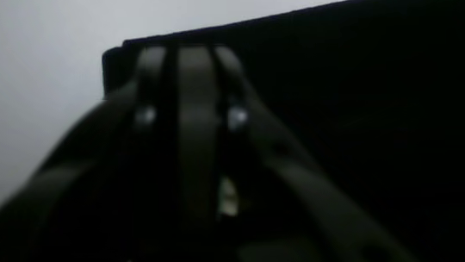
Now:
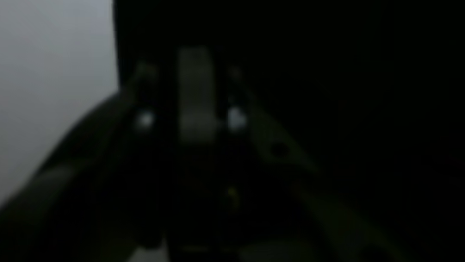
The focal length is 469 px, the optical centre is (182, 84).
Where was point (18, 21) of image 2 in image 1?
[14, 159]
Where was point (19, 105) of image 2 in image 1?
hidden
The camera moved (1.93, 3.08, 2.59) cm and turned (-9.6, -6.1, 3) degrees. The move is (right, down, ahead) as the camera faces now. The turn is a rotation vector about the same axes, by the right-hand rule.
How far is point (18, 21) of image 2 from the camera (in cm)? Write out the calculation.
Match in image 1: (14, 159)
Lens distortion: small
Corrected for the turn = (14, 159) rotated by (9.6, 6.1, -3) degrees = (72, 86)
Parallax in y = 86 - 21 = 65 px
Pixels from centre = 86 - 84 = 2 px
Depth = (focal length * move down - pixels from centre * move ahead) / parallax = (469 * 3.08 - 2 * 2.59) / 65 = (1444.52 - 5.18) / 65 = 1439.34 / 65 = 22.1 cm
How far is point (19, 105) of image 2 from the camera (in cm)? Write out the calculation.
Match in image 1: hidden, so can't triangulate
Estimated depth: about 22.6 cm
